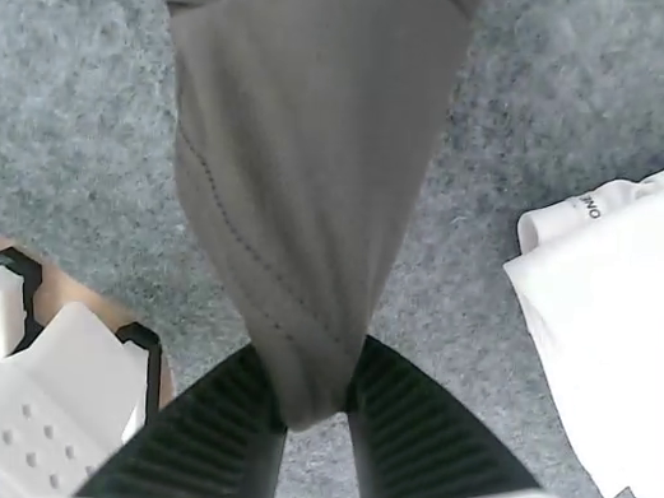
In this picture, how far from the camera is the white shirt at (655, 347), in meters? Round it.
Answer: 0.21
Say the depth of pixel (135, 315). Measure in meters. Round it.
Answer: 0.23
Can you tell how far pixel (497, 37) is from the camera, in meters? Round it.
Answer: 0.20
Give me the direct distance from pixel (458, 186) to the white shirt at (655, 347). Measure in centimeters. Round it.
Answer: 10
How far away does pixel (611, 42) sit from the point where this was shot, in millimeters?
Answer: 197
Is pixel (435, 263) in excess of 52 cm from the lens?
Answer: Nope
